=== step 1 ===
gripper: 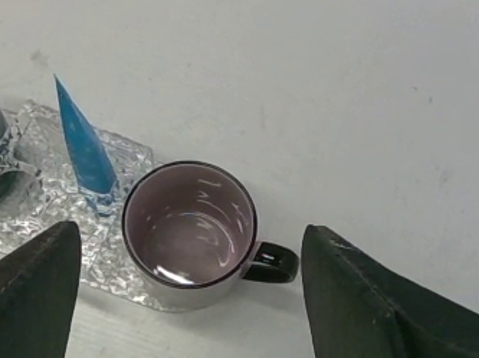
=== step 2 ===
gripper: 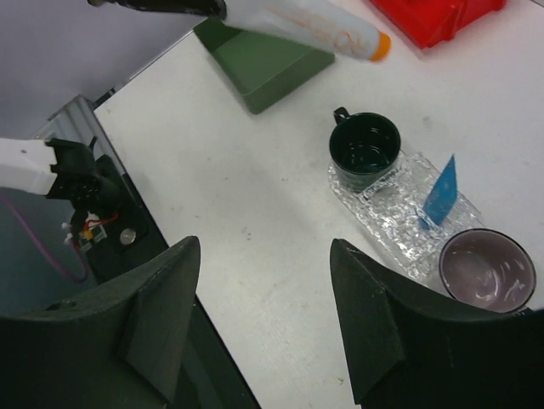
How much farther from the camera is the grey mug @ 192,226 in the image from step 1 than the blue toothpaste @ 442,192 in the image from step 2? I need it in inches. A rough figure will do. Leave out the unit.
4
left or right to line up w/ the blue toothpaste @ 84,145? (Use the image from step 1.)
left
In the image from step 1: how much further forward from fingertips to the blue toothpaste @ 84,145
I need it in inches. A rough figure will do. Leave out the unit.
6
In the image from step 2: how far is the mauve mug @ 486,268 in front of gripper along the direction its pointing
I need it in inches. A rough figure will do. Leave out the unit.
5
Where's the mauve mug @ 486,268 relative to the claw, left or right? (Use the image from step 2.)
right
